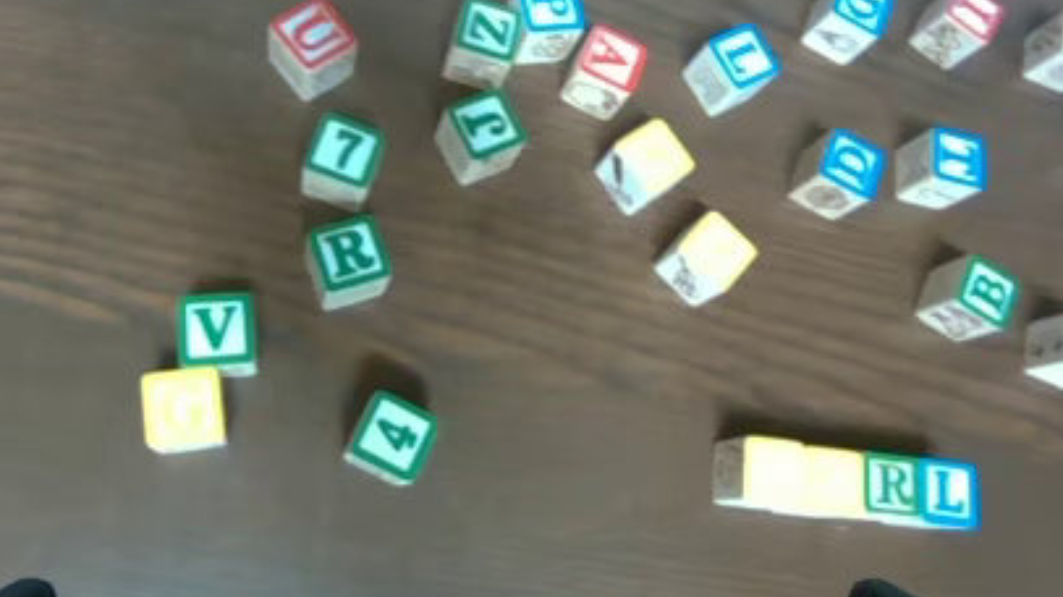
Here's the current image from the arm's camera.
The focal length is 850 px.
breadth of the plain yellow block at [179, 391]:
3.0 centimeters
